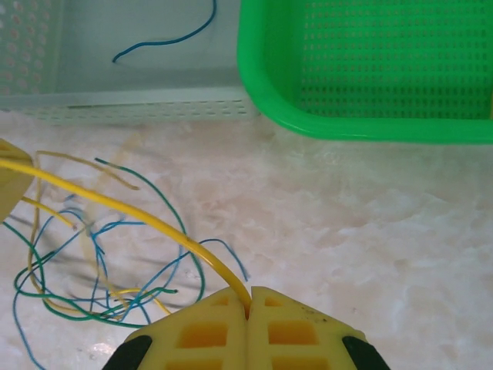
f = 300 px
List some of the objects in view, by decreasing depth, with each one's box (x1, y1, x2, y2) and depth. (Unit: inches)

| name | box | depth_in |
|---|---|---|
| white plastic basket | [0, 0, 257, 123] | 13.3 |
| blue wire | [94, 220, 146, 236] | 12.0 |
| green wire | [95, 157, 206, 302] | 11.4 |
| green plastic basket | [238, 0, 493, 143] | 11.3 |

